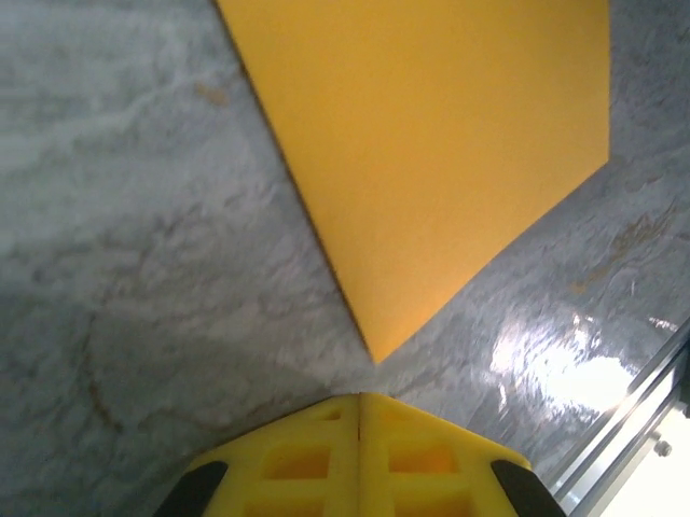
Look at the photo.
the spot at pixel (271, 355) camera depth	78 millimeters
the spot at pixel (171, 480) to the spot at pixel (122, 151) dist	56 millimeters
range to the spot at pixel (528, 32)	94 millimeters
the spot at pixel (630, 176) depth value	143 millimeters
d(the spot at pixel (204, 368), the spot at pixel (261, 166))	35 millimeters
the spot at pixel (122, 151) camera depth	56 millimeters
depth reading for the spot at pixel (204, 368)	71 millimeters
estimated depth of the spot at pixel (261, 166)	67 millimeters
